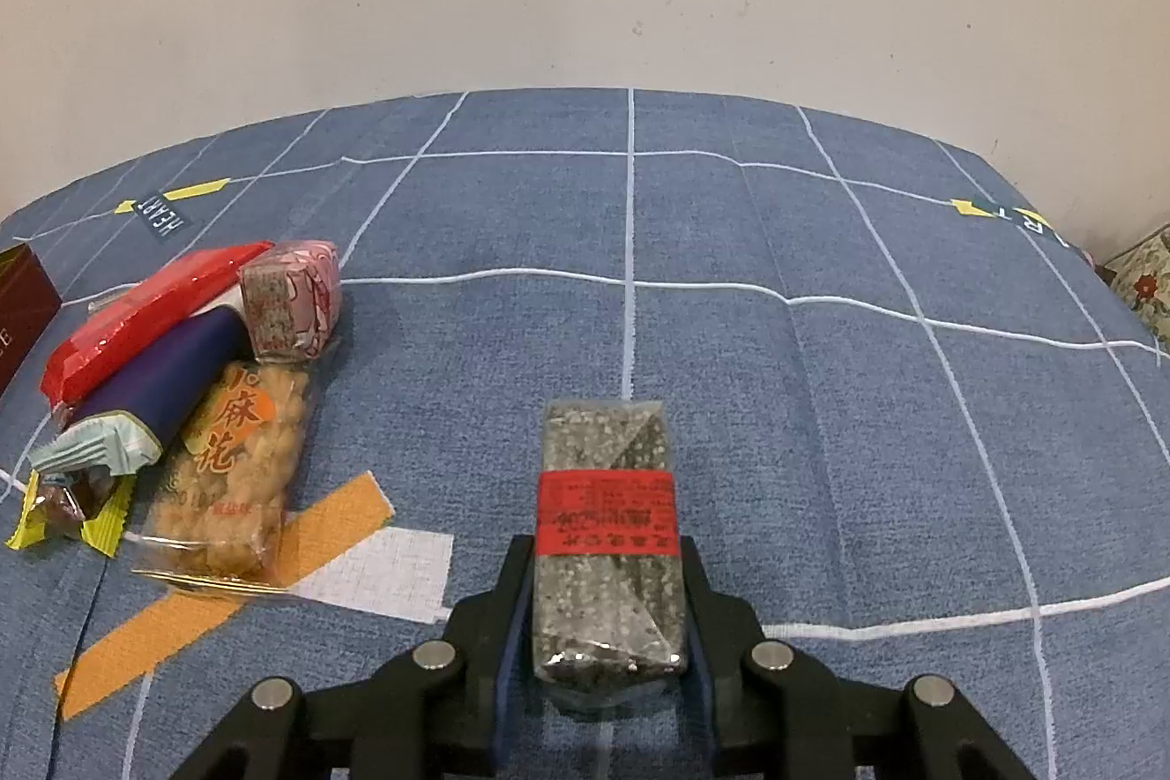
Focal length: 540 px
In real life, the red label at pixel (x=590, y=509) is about 2.6 cm long.
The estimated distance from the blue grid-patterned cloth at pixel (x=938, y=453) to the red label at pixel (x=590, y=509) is 12.1 cm.
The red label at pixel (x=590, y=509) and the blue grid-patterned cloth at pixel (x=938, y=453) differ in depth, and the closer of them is the red label.
